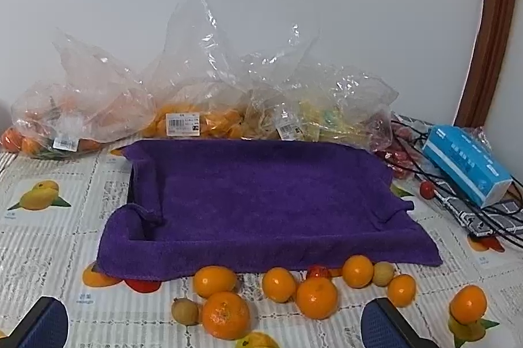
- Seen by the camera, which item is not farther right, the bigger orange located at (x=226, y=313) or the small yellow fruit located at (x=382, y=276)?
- The bigger orange.
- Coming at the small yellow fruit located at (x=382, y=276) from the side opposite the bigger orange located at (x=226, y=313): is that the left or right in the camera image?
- Right.
